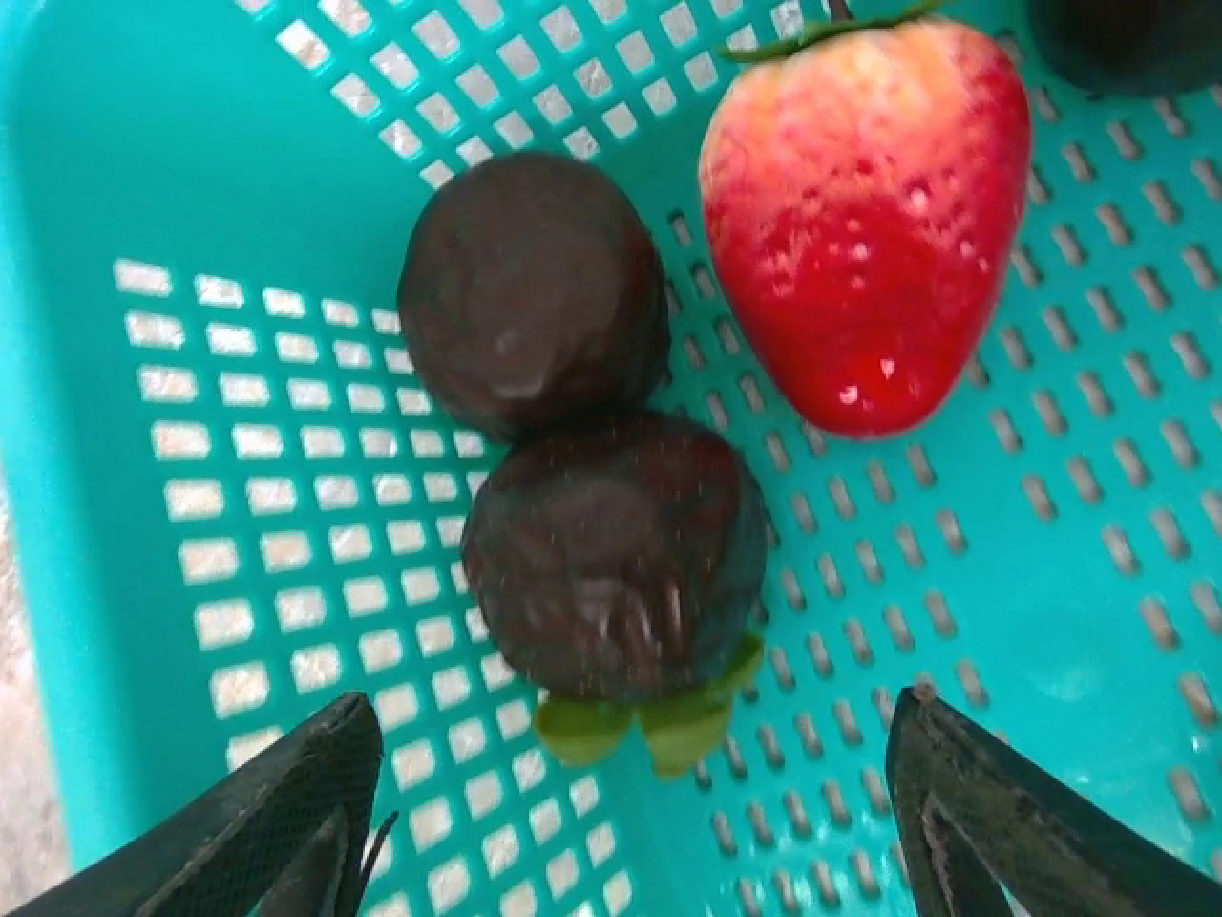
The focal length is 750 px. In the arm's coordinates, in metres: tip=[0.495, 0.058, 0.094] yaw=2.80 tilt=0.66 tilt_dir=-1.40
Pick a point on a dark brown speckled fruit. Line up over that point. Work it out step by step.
Dark brown speckled fruit: at (617, 549)
Spot straight below the gripper: (724, 673)
Error right in the picture: about -0.012 m
Error up in the picture: about 0.023 m
Picture right, in the arm's axes = (cos(yaw), sin(yaw)) = (cos(2.80), sin(2.80)) = (-0.942, 0.335)
Picture up, in the arm's axes = (-sin(yaw), cos(yaw)) = (-0.335, -0.942)
Move = error right * picture right + error up * picture up = -0.012 * (-0.942, 0.335) + 0.023 * (-0.335, -0.942) = (0.004, -0.026) m
New position = tip + move = (0.495, 0.058) + (0.004, -0.026) = (0.499, 0.032) m
Distance to move = sqrt(0.004^2 + (-0.026)^2) = 0.026 m
Lined up before the move (within 0.02 m)? 0.026 >= 0.02, so no
